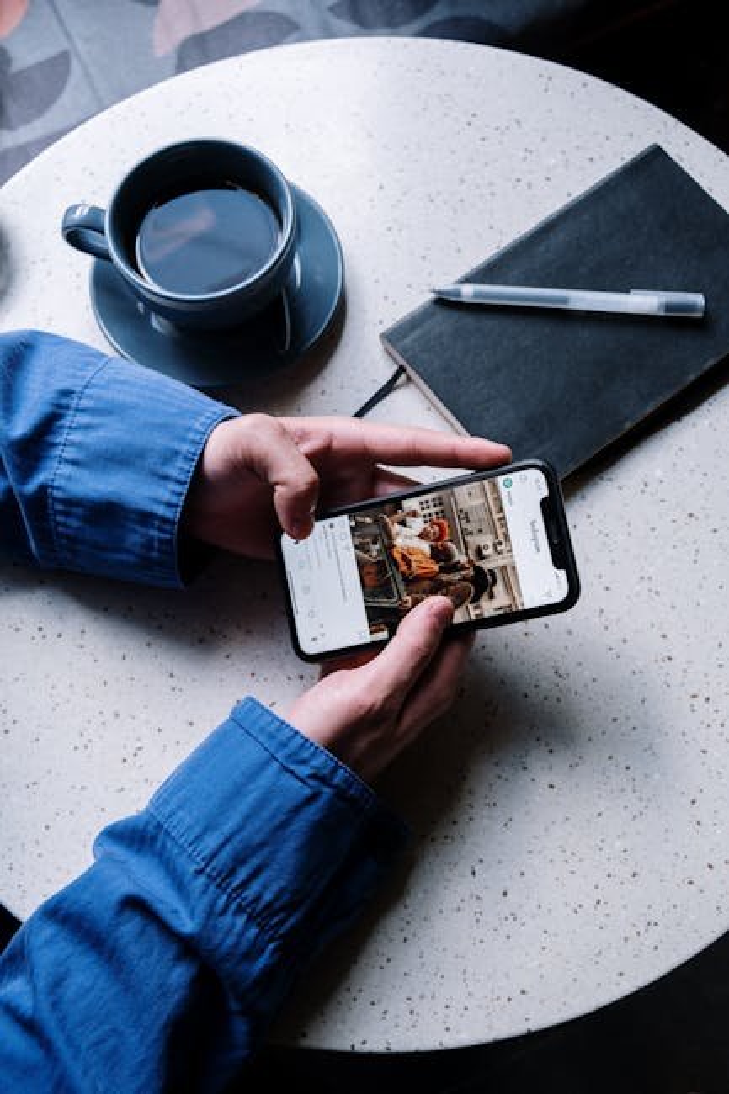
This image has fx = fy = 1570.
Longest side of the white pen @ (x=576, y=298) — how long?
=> about 150 millimeters
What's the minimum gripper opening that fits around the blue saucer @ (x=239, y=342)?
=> about 130 millimeters
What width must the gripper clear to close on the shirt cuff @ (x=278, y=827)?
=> about 109 millimeters
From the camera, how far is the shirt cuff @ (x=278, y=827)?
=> about 758 millimeters
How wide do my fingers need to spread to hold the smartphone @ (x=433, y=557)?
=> about 76 millimeters
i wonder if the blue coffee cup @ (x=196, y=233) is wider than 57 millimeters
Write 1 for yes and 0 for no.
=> 1
